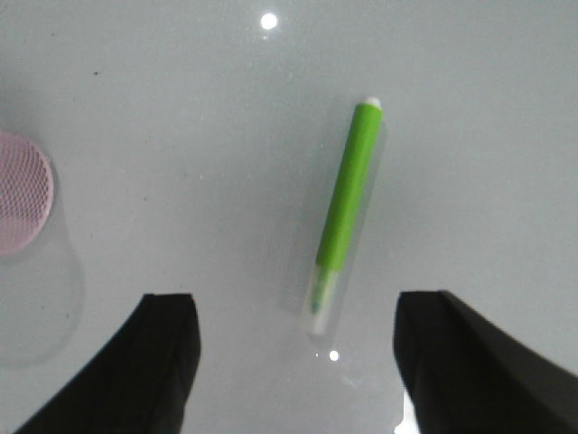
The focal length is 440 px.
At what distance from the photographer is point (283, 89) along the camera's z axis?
0.281 m

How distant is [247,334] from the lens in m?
0.268

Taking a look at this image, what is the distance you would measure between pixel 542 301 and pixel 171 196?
0.224 meters

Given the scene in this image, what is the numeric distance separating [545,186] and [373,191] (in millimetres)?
94

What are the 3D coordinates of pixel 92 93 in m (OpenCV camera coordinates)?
(-0.130, -0.076, 0.302)

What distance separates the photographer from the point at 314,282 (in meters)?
0.265

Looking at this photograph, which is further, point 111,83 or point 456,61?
point 111,83

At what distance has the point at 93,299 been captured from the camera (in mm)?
286

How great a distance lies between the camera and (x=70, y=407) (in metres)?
0.073

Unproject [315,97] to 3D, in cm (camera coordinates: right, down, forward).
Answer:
(1.8, -6.8, 27.7)

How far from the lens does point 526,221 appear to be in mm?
249

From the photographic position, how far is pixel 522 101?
0.841ft

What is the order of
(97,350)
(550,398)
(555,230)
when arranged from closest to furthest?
1. (550,398)
2. (555,230)
3. (97,350)

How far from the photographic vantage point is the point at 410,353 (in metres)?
0.099

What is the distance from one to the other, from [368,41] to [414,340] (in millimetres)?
223

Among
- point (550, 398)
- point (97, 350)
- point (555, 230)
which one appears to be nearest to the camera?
point (550, 398)

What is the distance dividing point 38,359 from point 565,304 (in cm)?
31.7

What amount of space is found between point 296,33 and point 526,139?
15.1 centimetres

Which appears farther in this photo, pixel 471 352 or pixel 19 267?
pixel 19 267

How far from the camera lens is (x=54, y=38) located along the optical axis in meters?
0.311

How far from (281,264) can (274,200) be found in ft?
0.130

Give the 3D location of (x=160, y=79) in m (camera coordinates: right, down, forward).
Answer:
(-0.083, -0.084, 0.295)

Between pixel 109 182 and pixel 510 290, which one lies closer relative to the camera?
pixel 510 290
